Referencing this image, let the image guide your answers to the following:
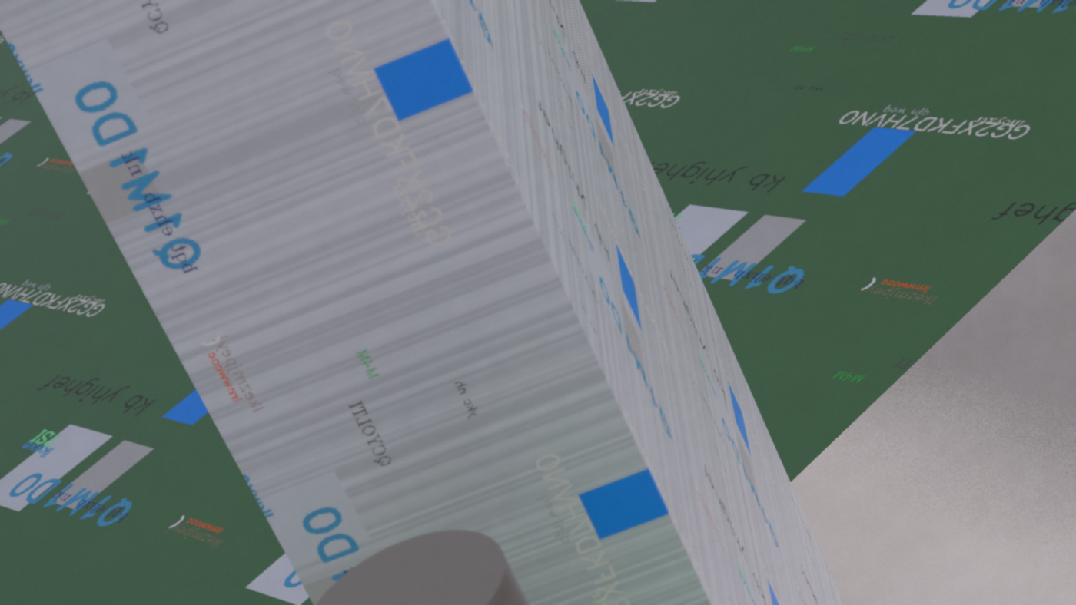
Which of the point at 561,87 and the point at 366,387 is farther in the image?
the point at 561,87

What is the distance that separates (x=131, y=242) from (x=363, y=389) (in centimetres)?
4.1

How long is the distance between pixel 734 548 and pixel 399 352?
0.339 ft

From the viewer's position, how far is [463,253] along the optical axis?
1.364ft

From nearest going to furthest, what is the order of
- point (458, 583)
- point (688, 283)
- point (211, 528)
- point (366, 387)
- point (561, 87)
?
1. point (458, 583)
2. point (366, 387)
3. point (561, 87)
4. point (688, 283)
5. point (211, 528)

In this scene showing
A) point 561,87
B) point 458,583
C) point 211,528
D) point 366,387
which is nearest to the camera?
point 458,583

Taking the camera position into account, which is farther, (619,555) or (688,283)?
(688,283)

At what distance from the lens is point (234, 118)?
0.404 m

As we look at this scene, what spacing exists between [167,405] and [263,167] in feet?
6.462

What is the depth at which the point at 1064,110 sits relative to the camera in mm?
2170

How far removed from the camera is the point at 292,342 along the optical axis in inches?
16.59

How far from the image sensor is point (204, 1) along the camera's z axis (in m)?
0.396

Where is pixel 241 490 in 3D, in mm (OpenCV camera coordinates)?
(-225, 143, 2180)

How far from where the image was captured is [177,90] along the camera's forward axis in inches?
15.83

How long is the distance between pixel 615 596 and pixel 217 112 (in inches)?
3.96

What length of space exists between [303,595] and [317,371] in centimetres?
160.5

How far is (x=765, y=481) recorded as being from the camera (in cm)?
60.2

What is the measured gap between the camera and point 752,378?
201.8 cm

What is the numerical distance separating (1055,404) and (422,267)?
337 millimetres

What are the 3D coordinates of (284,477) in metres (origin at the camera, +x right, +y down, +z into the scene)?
(-0.038, 0.026, 0.432)

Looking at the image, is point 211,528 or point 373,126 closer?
point 373,126

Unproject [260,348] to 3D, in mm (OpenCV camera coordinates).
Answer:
(-41, 7, 422)

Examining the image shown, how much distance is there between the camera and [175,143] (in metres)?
0.406
